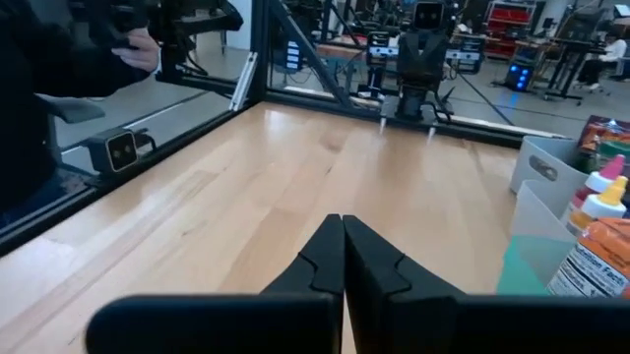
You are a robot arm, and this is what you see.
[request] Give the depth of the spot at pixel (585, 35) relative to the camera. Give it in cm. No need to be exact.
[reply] 429 cm
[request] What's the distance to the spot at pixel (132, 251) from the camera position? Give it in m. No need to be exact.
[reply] 0.30 m
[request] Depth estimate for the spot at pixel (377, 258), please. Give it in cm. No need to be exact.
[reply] 7 cm
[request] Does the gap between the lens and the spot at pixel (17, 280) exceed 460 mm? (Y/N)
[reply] N
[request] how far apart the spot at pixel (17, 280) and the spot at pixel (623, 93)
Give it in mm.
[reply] 6093 mm
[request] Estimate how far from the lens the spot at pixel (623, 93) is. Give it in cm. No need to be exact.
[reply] 428 cm
